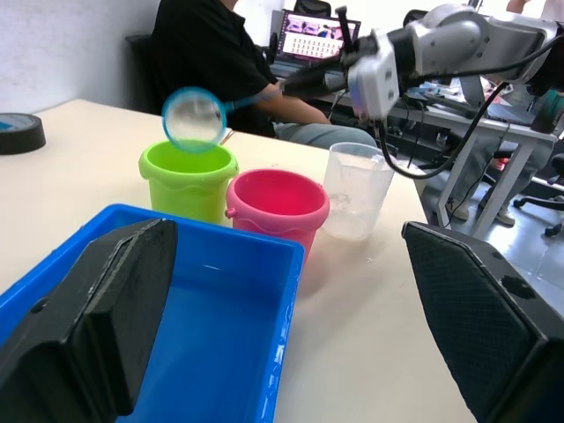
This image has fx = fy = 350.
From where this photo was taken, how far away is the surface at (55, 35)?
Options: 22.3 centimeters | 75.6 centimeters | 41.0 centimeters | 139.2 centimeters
75.6 centimeters

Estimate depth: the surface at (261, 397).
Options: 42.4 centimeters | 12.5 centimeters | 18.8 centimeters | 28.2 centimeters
18.8 centimeters

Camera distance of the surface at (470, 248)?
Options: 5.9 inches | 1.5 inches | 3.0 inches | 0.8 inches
3.0 inches

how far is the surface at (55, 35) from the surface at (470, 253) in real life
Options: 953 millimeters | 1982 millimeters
953 millimeters

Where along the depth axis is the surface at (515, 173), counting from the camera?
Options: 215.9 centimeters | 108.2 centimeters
108.2 centimeters

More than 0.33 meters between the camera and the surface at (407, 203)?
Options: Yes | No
Yes

